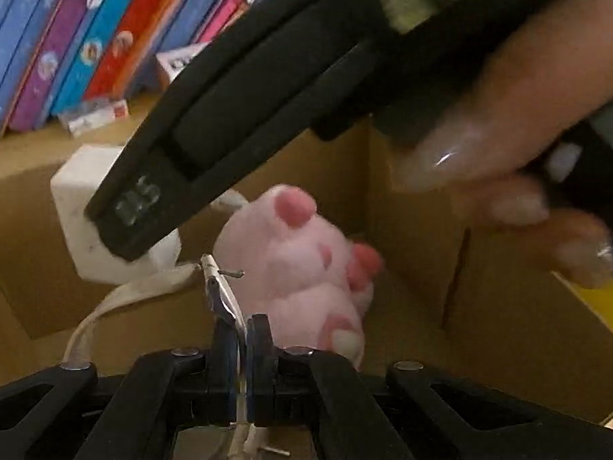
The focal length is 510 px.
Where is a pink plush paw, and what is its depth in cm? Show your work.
Position in the image: (300, 260)
Edge pixels: (230, 216), (362, 328)
Apparent span = sqrt((362 - 230)^2 + (328 - 216)^2) = 173 px
Real span ≈ 8.4 cm
Distance from the camera = focal length * real span / apparent span = 510 * 8.4 / 173 = 24.8 cm
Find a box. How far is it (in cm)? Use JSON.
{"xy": [9, 254], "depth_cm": 24.4}
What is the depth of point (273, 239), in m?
0.23
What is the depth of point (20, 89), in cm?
39.3
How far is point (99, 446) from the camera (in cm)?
6.5
